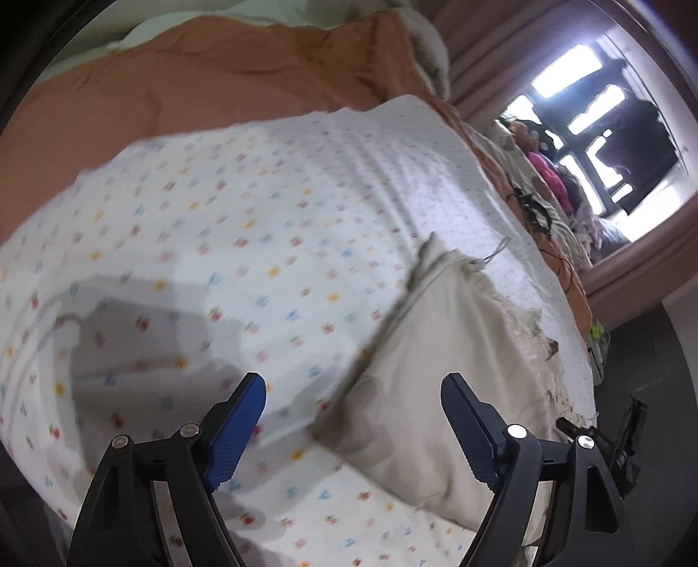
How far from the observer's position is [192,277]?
14.6 cm

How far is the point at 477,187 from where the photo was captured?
2.031ft

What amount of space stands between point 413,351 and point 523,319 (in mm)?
323

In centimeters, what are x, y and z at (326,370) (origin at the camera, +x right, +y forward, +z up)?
(-1.7, 17.4, -4.6)

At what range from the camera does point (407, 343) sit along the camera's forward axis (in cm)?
22.2

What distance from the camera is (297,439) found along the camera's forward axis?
143 millimetres

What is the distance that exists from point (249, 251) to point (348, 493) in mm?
179

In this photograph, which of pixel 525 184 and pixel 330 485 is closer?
pixel 330 485

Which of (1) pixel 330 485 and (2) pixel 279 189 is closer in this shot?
(1) pixel 330 485

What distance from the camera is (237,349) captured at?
0.145 meters

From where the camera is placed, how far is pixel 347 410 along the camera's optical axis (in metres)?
0.162

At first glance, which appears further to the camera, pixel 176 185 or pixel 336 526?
pixel 176 185

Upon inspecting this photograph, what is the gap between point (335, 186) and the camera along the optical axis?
288 mm

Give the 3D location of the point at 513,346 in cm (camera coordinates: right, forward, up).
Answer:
(19.8, 28.1, -5.6)

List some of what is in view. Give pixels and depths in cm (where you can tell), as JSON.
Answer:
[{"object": "orange blanket", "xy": [196, 79]}, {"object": "soft toy", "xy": [541, 162], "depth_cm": 131.2}, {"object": "garment", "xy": [436, 362], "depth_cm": 23.3}, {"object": "white dotted sheet", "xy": [262, 210], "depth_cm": 20.7}, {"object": "bright window", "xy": [600, 111]}]

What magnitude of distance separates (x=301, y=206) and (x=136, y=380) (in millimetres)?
197

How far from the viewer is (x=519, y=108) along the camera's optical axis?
1498 mm

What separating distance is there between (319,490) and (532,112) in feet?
8.461
